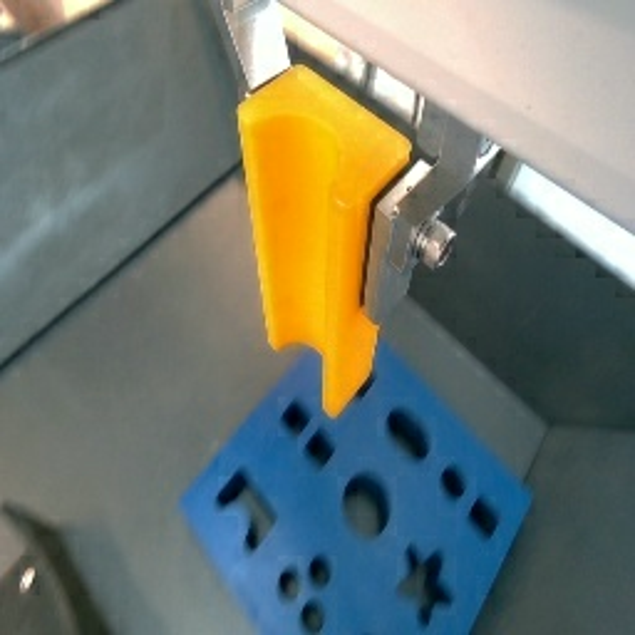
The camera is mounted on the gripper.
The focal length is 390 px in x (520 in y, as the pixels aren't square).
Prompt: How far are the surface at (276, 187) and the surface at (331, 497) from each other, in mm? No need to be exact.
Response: 263 mm

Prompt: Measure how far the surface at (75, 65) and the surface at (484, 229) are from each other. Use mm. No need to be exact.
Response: 498 mm

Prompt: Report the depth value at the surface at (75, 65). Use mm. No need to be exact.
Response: 468 mm

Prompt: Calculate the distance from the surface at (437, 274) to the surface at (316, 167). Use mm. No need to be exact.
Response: 354 mm

